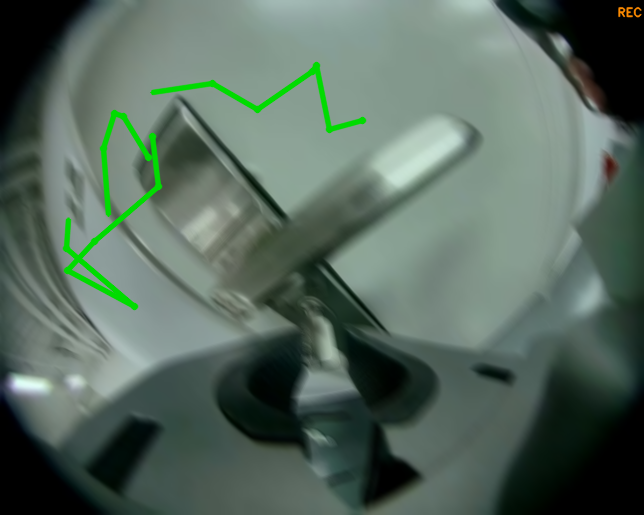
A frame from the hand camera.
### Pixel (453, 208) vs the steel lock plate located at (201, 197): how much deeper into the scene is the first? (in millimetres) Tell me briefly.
34 millimetres more distance.

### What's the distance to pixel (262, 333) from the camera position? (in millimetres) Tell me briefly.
Approximately 165 millimetres.

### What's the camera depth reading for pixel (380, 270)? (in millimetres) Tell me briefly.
136 millimetres, roughly.

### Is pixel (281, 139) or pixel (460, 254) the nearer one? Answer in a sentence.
Pixel (281, 139) is nearer.

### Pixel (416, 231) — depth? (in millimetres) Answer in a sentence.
It's 121 millimetres away.

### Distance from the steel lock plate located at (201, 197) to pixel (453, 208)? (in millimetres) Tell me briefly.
Around 203 millimetres, point to point.

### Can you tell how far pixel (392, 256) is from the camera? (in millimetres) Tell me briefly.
Roughly 131 millimetres.

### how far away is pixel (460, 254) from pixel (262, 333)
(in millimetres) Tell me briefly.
approx 253 millimetres

